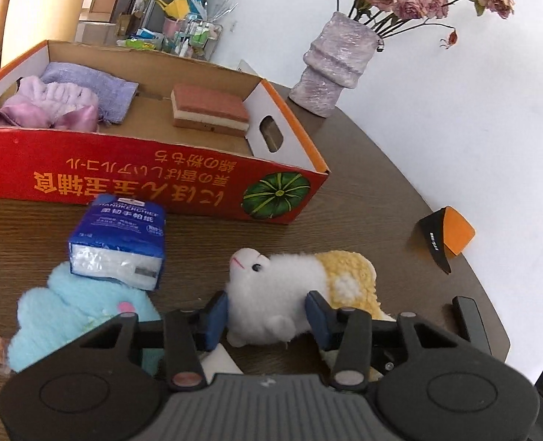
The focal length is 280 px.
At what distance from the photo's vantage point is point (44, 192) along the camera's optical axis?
0.515 feet

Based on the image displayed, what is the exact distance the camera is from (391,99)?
2.134ft

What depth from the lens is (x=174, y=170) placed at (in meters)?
0.186

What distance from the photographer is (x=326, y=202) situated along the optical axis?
34.8cm

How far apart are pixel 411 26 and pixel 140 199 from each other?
31.59 inches

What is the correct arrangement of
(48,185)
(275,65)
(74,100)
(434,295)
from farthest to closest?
(275,65) → (434,295) → (74,100) → (48,185)

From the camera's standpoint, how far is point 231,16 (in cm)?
156.3

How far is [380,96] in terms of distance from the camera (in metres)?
0.679

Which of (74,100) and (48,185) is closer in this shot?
(48,185)

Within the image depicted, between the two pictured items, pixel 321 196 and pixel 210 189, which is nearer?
pixel 210 189

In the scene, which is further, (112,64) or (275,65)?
(275,65)

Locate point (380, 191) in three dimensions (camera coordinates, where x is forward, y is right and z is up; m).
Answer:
(0.463, 0.193, 0.051)

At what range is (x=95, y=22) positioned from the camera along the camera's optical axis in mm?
2695

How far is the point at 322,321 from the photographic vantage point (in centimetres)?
10.5

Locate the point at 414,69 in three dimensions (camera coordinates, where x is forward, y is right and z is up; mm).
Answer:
(577, 374, 399)

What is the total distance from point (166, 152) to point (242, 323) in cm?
11.8

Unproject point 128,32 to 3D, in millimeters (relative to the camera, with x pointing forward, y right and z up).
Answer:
(2622, -1844, 2469)

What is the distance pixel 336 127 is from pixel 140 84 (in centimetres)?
44.0

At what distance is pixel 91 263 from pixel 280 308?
10.3cm

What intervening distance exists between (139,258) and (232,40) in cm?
183.5

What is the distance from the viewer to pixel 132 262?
12.9 centimetres

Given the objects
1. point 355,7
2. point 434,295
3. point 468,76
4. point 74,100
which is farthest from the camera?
point 468,76

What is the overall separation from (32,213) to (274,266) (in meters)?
0.188
